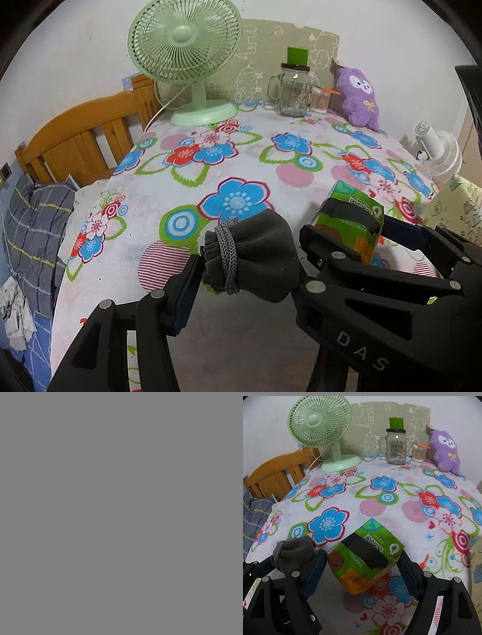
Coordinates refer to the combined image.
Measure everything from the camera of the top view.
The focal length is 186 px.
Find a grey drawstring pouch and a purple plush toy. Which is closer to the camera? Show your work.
Grey drawstring pouch: pixel (250, 256), depth ~ 9.5 cm
Purple plush toy: pixel (360, 100), depth ~ 37.7 cm
Depths: 9.5 < 37.7
Closer to the camera: grey drawstring pouch
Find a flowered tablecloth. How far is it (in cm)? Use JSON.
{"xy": [241, 157], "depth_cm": 27.8}
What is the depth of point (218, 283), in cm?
9.0
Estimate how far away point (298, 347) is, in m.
0.109
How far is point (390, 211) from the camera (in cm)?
20.1
